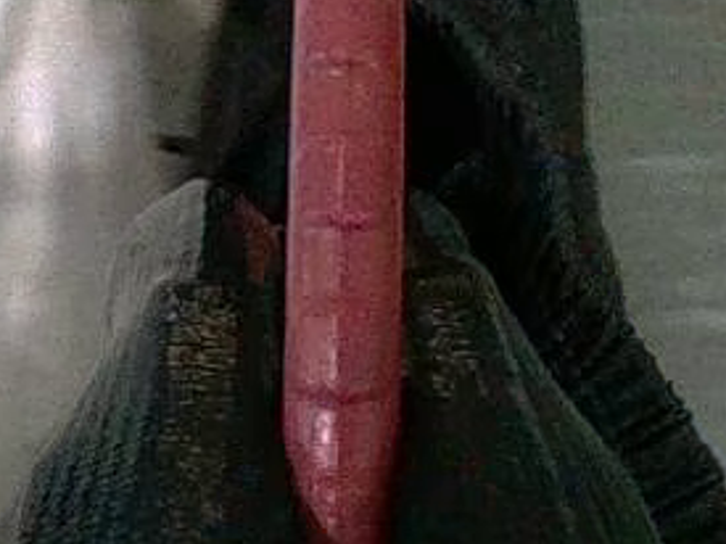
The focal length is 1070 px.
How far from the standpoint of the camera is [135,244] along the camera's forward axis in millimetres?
88

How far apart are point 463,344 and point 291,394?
0.012 metres

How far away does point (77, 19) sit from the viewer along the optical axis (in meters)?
0.495

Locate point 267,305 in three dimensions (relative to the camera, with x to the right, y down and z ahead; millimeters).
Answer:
(-7, 2, 73)

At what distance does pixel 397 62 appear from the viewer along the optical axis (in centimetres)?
7.6

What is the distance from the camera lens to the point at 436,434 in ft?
0.216

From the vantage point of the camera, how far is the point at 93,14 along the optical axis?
501 mm

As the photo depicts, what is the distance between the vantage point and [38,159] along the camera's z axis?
20.60 inches

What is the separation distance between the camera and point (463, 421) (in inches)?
2.62

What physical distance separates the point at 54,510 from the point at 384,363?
2.1 cm

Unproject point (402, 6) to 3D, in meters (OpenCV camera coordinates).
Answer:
(0.003, -0.019, 0.076)

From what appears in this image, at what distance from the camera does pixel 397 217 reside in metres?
0.074

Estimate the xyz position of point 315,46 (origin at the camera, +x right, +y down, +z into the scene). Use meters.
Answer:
(-0.003, -0.015, 0.073)

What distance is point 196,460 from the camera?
0.061 meters
